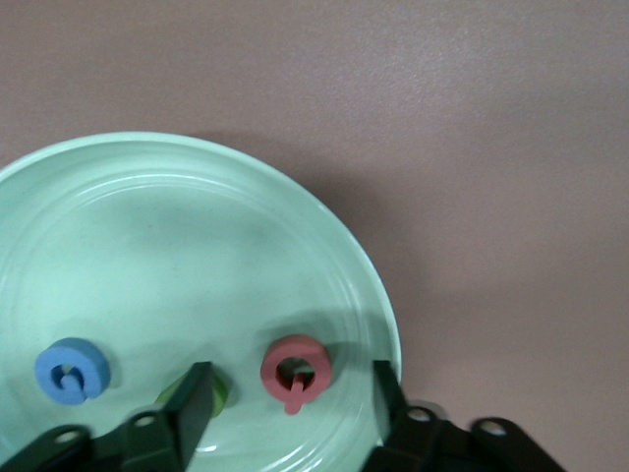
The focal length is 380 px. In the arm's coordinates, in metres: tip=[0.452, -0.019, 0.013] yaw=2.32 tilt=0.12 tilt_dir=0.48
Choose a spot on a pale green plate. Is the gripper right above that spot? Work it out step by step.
Pale green plate: pixel (178, 246)
Spot straight below the gripper: (294, 359)
Gap right in the image ~ -0.048 m
Gap up in the image ~ 0.056 m
Image right, in the arm's axes = (cos(yaw), sin(yaw)) = (cos(2.32), sin(2.32)) = (-0.681, 0.732)
Image up, in the arm's axes = (-sin(yaw), cos(yaw)) = (-0.732, -0.681)
Move = gap right * image right + gap up * image up = -0.048 * (-0.681, 0.732) + 0.056 * (-0.732, -0.681) = (-0.008, -0.073) m
Target = tip + move = (0.452, -0.019) + (-0.008, -0.073) = (0.444, -0.092) m
Distance to move = sqrt((-0.008)**2 + (-0.073)**2) = 0.073 m
Lined up (within 0.02 m)? 0.073 >= 0.02, so no
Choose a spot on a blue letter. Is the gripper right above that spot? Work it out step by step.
Blue letter: pixel (73, 370)
Spot straight below the gripper: (294, 359)
Gap right in the image ~ -0.106 m
Gap up in the image ~ -0.005 m
Image right, in the arm's axes = (cos(yaw), sin(yaw)) = (cos(2.32), sin(2.32)) = (-0.681, 0.732)
Image up, in the arm's axes = (-sin(yaw), cos(yaw)) = (-0.732, -0.681)
Move = gap right * image right + gap up * image up = -0.106 * (-0.681, 0.732) + (-0.005) * (-0.732, -0.681) = (0.076, -0.074) m
Target = tip + move = (0.452, -0.019) + (0.076, -0.074) = (0.528, -0.093) m
Distance to move = sqrt(0.076**2 + (-0.074)**2) = 0.106 m
Lined up (within 0.02 m)? 0.106 >= 0.02, so no
